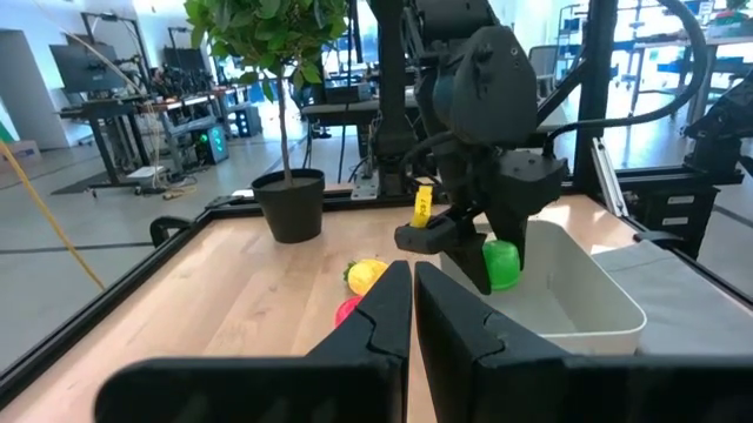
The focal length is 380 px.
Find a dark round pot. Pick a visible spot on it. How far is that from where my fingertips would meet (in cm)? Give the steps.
Where the fingertips would meet: at (414, 281), depth ≈ 11.0 cm
Dark round pot: at (291, 203), depth ≈ 58.9 cm
Ahead = object depth − fingertip depth = 58.9 − 11.0 = 47.9 cm
Right of the fingertips ≈ -14.7 cm
Down from the fingertips ≈ -3.7 cm
Straight-line distance = √(ahead² + right² + down²) = √(47.9² + (-14.7)² + (-3.7)²) = 50.2 cm
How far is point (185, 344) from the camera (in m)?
0.410
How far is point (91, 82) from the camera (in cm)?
362.7
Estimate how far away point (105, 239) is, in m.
2.901
